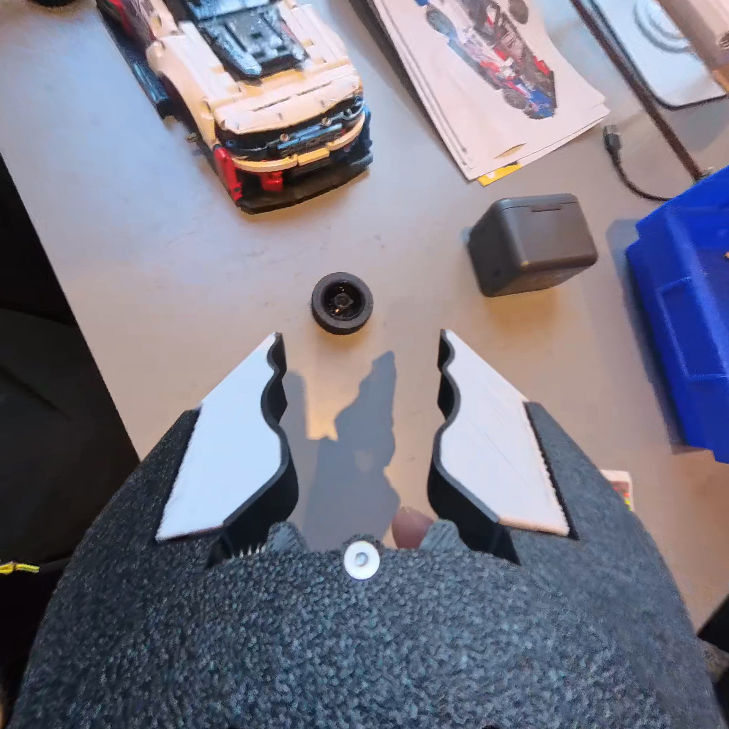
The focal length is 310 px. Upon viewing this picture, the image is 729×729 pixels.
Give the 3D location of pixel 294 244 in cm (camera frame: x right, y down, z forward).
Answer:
(-5.3, -8.9, 22.8)

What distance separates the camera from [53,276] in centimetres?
36.3

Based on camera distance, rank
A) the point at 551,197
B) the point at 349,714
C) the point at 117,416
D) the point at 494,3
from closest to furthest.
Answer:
the point at 349,714 → the point at 551,197 → the point at 117,416 → the point at 494,3

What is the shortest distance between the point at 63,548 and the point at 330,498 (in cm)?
20.9

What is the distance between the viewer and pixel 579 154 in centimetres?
30.9

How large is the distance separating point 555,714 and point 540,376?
24.2 centimetres

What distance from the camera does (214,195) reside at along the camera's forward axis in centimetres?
22.4

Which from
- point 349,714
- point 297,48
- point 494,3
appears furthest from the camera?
point 494,3

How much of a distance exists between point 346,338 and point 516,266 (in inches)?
5.05

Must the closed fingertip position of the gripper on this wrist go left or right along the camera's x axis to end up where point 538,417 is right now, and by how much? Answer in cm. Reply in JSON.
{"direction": "right", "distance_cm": 5.0}

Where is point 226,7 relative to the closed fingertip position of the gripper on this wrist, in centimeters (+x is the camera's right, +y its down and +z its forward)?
(-8.9, -21.8, 4.6)

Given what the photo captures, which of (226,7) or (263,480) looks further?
(226,7)

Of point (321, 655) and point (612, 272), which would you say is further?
point (612, 272)

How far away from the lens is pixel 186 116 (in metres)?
0.217

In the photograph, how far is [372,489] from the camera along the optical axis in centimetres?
20.2

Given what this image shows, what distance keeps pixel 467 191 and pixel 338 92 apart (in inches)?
5.13

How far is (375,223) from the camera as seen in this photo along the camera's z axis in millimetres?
246

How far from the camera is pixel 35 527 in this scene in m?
0.221

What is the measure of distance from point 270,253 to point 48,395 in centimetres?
22.0

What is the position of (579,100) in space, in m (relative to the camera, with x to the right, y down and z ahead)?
(0.223, -0.273, 0.317)

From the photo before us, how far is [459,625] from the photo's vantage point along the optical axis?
0.044 metres

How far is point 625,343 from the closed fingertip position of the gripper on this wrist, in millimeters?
259

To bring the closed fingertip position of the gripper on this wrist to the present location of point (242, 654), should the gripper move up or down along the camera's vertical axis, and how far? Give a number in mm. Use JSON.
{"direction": "down", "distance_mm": 53}

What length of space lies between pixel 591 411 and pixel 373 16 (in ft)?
1.351

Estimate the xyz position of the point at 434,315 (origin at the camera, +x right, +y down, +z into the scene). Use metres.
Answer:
(0.055, -0.038, 0.239)

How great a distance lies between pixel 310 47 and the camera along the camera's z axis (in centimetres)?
21.0

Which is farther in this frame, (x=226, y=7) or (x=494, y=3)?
(x=494, y=3)
